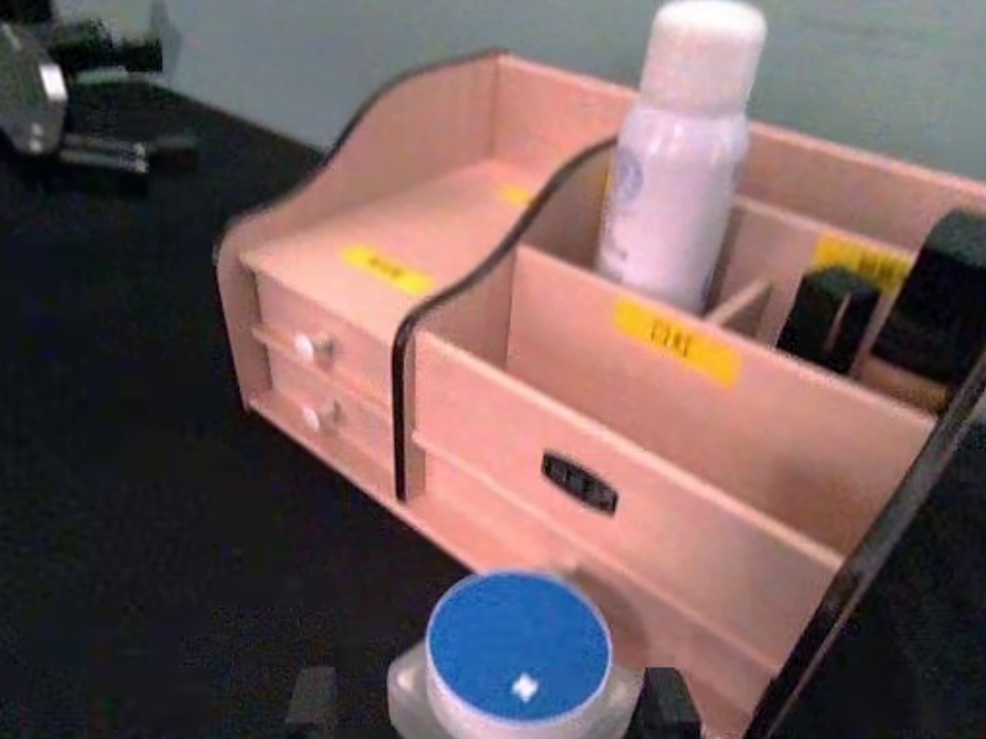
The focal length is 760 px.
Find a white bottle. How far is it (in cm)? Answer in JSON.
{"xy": [681, 151], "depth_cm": 25.1}
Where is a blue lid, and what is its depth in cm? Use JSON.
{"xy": [517, 645], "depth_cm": 21.8}
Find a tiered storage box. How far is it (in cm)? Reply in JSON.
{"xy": [478, 471], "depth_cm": 28.8}
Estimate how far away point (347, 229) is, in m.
0.356
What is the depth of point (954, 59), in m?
0.343
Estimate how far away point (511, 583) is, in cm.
23.6
